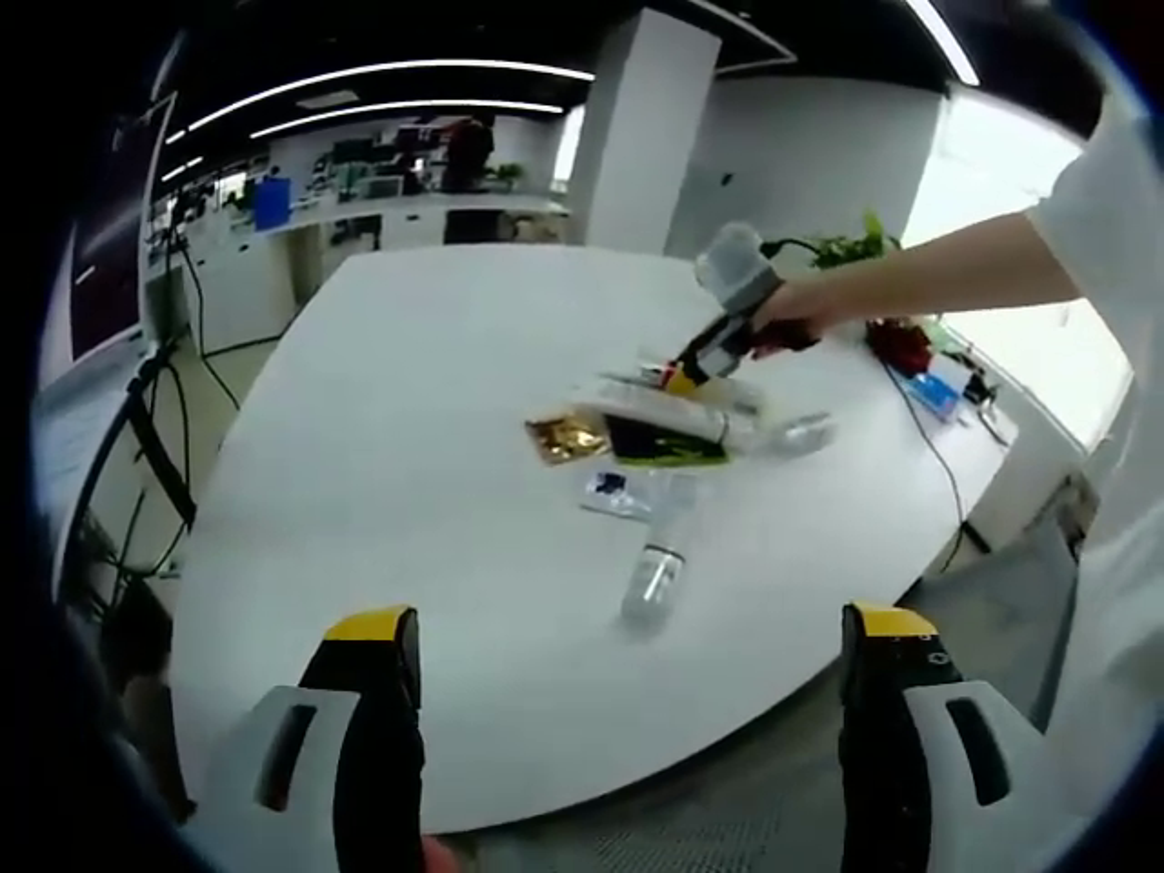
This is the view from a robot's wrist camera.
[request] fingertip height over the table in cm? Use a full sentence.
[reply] The tool tip's height over the table is 10.7 centimeters.
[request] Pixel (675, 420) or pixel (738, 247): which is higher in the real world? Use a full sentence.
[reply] The one that's higher is pixel (738, 247).
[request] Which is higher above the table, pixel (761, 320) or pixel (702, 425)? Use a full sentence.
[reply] The one that's higher is pixel (761, 320).
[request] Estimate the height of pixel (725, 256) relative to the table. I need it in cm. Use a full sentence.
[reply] Measured up from the table, pixel (725, 256) is at 17.9 centimeters.
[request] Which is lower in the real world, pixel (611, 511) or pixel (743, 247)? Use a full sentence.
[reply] The one that's lower is pixel (611, 511).
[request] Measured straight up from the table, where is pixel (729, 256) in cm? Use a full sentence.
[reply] Measured up from the table, pixel (729, 256) is at 18.0 centimeters.
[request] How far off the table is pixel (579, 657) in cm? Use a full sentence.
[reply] Pixel (579, 657) is 0.0 centimeters above the table.
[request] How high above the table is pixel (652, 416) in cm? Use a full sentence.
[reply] Pixel (652, 416) is 2.3 centimeters above the table.
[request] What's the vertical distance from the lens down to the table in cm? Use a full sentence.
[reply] The lens's height over the table is 22.3 centimeters.
